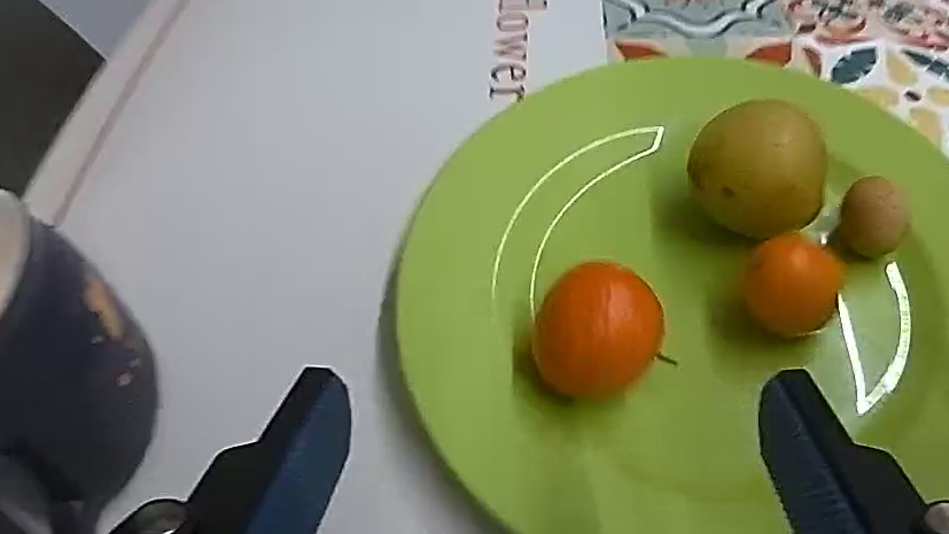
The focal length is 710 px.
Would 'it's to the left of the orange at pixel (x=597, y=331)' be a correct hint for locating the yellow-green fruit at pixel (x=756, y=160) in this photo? no
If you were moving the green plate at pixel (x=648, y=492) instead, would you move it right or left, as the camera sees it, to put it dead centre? left
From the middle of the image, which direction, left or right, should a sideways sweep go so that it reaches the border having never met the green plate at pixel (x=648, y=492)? left
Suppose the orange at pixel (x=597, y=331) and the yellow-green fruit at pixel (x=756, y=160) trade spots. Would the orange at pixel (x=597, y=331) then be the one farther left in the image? no
